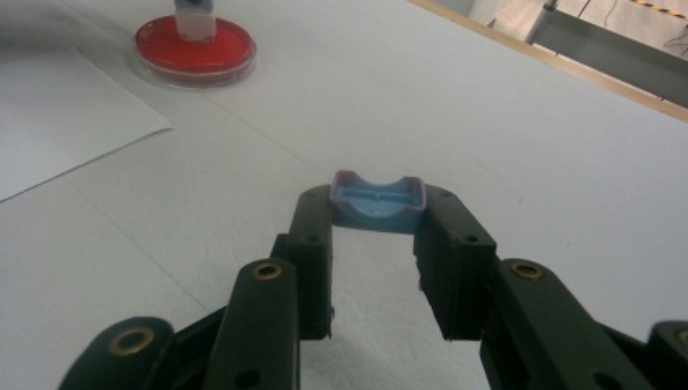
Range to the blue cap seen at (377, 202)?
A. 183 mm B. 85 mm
B.
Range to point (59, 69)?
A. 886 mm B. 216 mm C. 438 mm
B.
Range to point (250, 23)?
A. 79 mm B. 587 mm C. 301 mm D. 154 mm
C.
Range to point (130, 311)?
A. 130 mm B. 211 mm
A.
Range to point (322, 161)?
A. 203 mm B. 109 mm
A.
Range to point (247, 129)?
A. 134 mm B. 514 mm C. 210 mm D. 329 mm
C.
